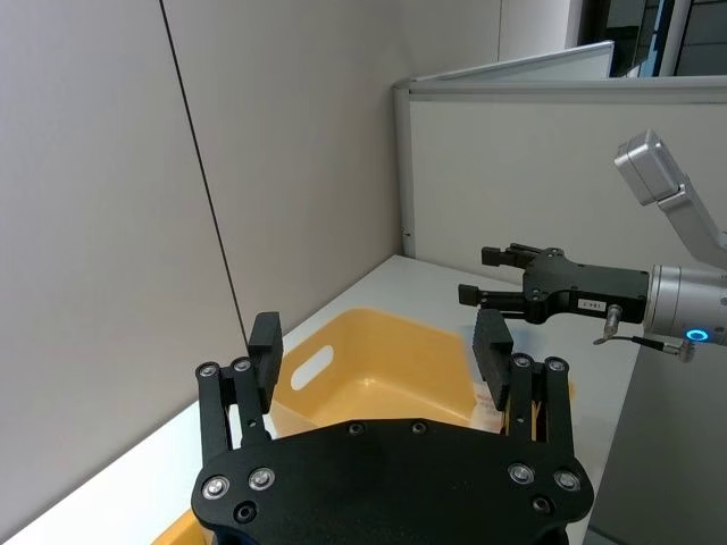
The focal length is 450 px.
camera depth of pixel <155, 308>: 52.7cm.
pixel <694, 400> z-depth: 75.4cm.
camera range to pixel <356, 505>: 10.8cm.
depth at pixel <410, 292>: 85.5cm.
